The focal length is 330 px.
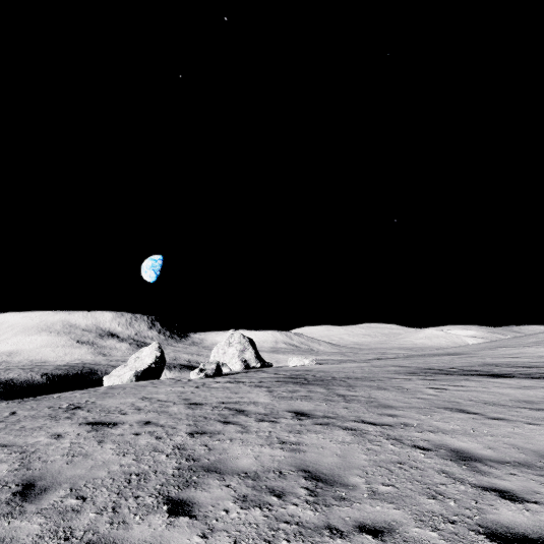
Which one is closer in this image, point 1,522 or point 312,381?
point 1,522

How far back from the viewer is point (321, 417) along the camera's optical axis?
8022 mm

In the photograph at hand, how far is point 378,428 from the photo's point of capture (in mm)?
6867

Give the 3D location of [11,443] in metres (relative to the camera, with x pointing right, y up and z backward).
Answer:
(-5.73, -3.86, -7.30)

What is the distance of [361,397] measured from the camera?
35.4ft

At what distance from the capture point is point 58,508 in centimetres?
407

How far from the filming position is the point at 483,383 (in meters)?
12.3

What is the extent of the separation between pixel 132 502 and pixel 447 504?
3.92 meters

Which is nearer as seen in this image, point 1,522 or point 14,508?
point 1,522

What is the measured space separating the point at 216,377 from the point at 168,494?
67.1 ft

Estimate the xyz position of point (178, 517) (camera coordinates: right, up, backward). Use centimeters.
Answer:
(-109, -290, -376)

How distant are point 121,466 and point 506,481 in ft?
19.3

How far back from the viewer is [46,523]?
148 inches

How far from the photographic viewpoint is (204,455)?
579cm

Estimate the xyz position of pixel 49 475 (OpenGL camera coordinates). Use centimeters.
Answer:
(-353, -328, -521)

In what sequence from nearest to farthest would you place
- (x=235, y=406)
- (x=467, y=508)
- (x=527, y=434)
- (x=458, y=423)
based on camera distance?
(x=467, y=508)
(x=527, y=434)
(x=458, y=423)
(x=235, y=406)

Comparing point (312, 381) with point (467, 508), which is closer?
point (467, 508)

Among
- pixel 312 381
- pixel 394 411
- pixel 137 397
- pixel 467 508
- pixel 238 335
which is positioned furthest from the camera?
pixel 238 335

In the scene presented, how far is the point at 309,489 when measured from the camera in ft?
14.1

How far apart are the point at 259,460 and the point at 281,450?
529mm

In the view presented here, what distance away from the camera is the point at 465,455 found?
5265 mm

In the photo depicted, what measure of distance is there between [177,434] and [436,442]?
5316mm

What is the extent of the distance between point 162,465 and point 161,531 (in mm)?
2053
